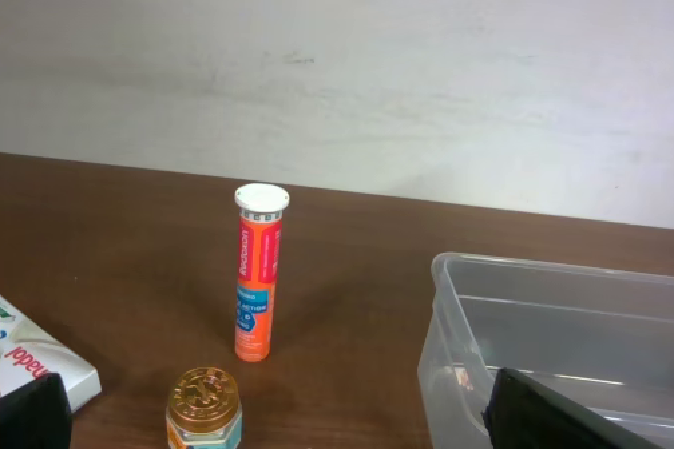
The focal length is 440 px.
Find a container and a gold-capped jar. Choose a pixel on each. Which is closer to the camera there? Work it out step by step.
Container: at (601, 329), depth: about 31.8 cm
Gold-capped jar: at (203, 409), depth: about 23.6 cm
Comparison: 23.6 < 31.8
Closer: gold-capped jar
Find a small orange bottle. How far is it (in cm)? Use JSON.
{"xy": [260, 198], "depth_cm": 27.7}
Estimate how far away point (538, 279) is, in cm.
30.3
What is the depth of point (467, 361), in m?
0.231
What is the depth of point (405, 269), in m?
0.467
